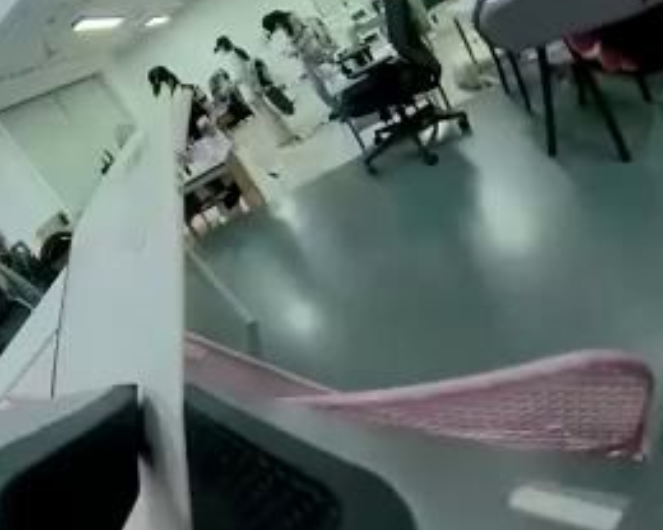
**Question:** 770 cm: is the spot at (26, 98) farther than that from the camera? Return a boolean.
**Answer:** False

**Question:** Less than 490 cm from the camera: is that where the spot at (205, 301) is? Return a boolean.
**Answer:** True

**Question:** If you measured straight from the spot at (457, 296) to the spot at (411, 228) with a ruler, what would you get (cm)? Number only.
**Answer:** 52

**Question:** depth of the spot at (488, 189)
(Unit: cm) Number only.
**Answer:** 182

